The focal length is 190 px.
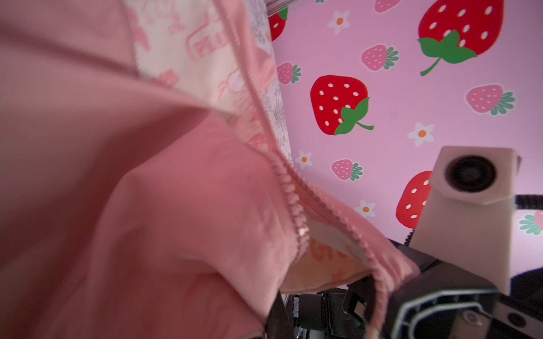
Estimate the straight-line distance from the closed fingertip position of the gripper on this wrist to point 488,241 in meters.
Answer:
0.138

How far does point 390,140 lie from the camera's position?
1.864 ft

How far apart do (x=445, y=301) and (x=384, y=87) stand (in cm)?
61.6

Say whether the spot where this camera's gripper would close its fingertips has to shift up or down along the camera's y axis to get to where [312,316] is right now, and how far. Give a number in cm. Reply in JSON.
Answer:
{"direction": "down", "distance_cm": 21.5}

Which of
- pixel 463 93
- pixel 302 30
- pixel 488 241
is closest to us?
pixel 488 241

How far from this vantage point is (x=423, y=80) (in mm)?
518

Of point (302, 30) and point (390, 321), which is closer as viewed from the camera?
point (390, 321)

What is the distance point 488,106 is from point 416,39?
9.42 inches

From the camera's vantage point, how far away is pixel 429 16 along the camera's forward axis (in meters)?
0.495

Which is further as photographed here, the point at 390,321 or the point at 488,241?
the point at 488,241

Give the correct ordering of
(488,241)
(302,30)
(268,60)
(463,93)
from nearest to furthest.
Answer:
(488,241)
(268,60)
(463,93)
(302,30)

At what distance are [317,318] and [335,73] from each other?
625 mm

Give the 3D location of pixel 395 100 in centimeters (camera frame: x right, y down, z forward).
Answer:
(38.3, -21.0, 54.8)

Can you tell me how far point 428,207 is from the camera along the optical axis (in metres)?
0.138

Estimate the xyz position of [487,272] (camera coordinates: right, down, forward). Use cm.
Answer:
(13.6, 5.3, 11.5)

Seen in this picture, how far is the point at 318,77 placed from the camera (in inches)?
24.32

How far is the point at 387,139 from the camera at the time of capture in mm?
570

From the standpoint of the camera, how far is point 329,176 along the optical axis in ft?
2.136

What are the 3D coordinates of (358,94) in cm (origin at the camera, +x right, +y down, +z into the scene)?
(29.0, -24.0, 58.1)

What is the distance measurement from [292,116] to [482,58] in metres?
0.486

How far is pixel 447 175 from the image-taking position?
125 millimetres

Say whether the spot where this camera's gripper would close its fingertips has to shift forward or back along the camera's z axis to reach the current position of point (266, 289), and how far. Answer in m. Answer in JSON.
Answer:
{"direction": "back", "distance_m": 0.022}

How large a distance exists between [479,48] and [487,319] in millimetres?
669

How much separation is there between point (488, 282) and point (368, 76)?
60.2 cm

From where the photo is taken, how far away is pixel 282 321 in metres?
0.067

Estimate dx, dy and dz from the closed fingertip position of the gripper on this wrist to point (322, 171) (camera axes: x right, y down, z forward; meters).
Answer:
(0.205, -0.071, 0.562)

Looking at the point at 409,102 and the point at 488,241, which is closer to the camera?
the point at 488,241
